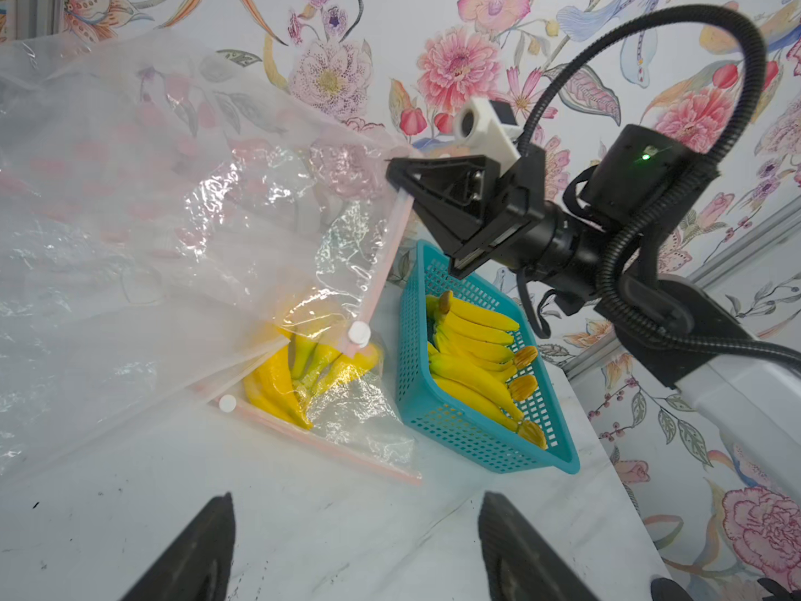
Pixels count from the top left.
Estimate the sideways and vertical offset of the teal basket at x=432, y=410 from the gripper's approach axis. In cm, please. right 9.1cm / down 22.7cm
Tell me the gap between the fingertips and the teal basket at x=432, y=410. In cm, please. 38.2cm
